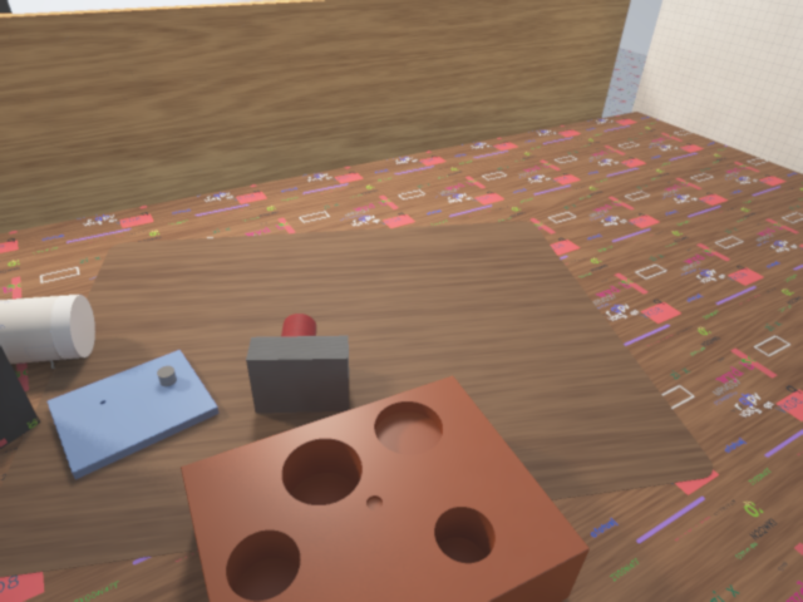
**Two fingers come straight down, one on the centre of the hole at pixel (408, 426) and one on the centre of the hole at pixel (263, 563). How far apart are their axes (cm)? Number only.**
12.6

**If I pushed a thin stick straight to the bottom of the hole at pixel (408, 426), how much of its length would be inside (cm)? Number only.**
1.1

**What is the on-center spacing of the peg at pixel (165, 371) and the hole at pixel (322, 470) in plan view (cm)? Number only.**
19.2

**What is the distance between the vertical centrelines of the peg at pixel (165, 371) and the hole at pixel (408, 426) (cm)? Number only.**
22.0

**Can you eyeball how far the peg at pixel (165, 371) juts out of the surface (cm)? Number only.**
1.1

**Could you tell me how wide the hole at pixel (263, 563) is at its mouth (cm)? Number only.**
4.0

